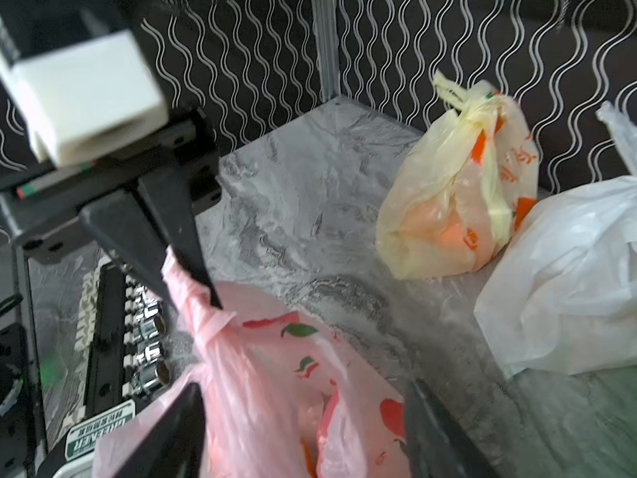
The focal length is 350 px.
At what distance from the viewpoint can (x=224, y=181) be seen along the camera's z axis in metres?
0.660

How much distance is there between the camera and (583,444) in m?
0.350

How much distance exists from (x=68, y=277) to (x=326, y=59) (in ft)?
2.268

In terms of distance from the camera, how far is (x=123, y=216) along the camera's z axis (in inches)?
5.72

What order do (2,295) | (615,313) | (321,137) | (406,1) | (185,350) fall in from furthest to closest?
(321,137), (406,1), (2,295), (185,350), (615,313)

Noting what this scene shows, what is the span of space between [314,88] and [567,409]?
76.8cm

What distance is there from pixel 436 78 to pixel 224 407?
540 millimetres

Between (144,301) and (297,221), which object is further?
(297,221)

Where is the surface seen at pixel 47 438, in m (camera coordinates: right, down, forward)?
(-0.303, 0.205, 0.396)

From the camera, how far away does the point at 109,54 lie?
8.4 centimetres

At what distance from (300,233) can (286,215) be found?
49 millimetres

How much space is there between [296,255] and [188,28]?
0.450m

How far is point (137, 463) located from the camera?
67 mm

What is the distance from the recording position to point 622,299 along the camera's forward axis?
30.3 centimetres

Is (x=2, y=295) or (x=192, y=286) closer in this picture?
(x=192, y=286)

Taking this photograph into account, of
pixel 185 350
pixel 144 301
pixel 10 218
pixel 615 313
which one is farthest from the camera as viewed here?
pixel 144 301

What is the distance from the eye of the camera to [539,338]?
1.134ft

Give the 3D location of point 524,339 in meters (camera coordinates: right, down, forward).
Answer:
(0.201, 0.090, 0.355)

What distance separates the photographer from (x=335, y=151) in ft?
2.253

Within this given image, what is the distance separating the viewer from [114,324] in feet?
1.506

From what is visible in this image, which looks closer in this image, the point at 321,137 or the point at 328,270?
the point at 328,270

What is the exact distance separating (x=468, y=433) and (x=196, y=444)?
0.357 meters

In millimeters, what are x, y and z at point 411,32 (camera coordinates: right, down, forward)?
(177, -369, 633)
